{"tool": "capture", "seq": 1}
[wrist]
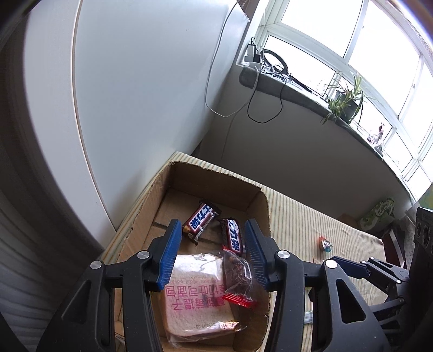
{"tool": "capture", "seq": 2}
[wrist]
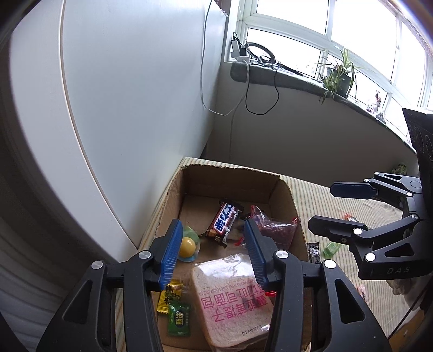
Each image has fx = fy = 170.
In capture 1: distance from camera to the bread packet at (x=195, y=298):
14.6 cm
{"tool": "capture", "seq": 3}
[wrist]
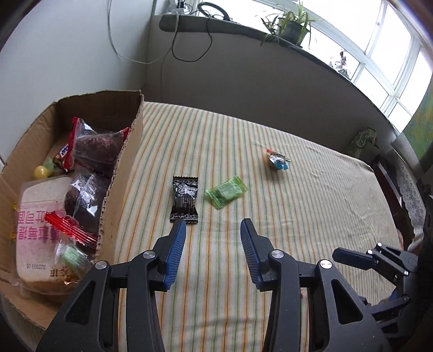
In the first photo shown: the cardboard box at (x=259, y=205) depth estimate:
27.0 cm
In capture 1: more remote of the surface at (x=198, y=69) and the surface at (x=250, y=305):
the surface at (x=198, y=69)
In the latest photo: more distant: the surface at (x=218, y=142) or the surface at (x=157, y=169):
the surface at (x=218, y=142)
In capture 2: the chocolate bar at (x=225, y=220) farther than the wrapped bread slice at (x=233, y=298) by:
9.0 cm
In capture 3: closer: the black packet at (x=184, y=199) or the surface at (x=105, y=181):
the surface at (x=105, y=181)
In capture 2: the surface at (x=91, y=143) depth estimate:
10.4 cm
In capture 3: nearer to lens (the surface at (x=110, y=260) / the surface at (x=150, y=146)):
the surface at (x=110, y=260)
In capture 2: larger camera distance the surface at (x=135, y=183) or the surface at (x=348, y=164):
the surface at (x=348, y=164)
